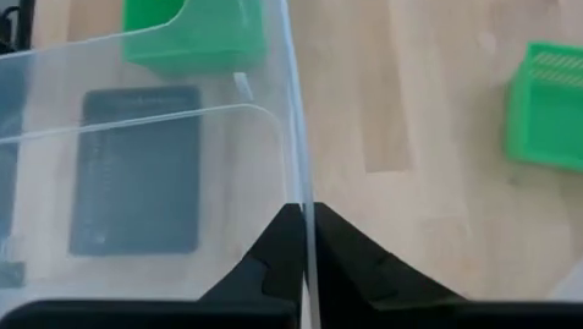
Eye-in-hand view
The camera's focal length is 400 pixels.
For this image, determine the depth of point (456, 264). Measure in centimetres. That's 38.3 cm.
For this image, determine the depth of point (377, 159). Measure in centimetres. That's 40.6 cm.
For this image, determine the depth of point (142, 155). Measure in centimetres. That's 22.7 cm.
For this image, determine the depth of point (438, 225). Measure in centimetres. That's 39.1 cm.
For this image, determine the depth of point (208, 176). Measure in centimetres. That's 21.9 cm.
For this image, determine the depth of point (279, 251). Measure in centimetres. That's 7.5 cm.
